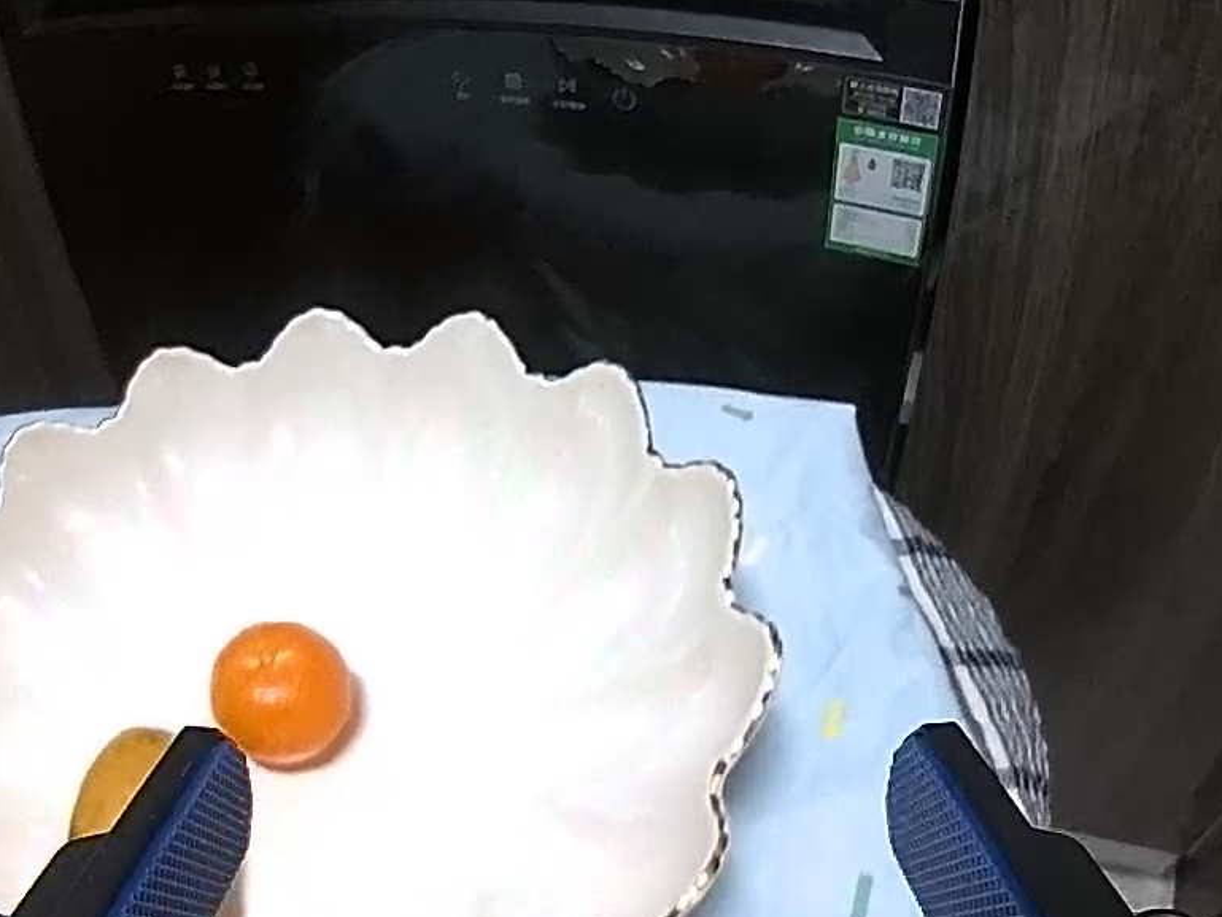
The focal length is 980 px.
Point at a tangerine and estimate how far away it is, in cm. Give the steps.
Pixel: (283, 692)
Endpoints: (229, 641), (335, 746)
Size in pixels = sqrt((335 - 229)^2 + (746 - 641)^2) = 149 px
Actual size: about 4.6 cm
Depth = focal length * actual size / size in pixels = 980 * 4.6 / 149 = 30.3 cm
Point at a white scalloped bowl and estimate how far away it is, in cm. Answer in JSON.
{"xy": [522, 591], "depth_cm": 33.6}
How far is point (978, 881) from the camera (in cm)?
8.7
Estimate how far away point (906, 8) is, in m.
0.34
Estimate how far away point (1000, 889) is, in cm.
8.2
